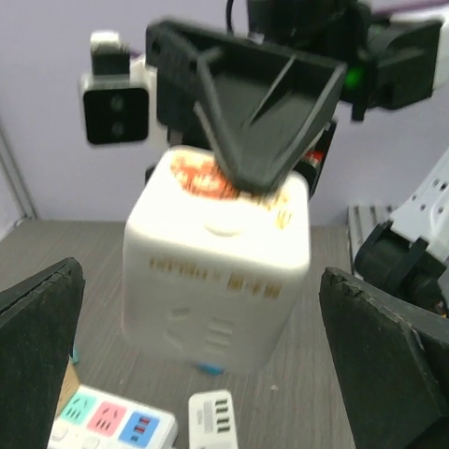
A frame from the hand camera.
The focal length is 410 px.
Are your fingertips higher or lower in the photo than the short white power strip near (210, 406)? Higher.
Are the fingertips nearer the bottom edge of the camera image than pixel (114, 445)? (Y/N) N.
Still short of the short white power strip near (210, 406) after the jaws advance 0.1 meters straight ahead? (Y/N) N.
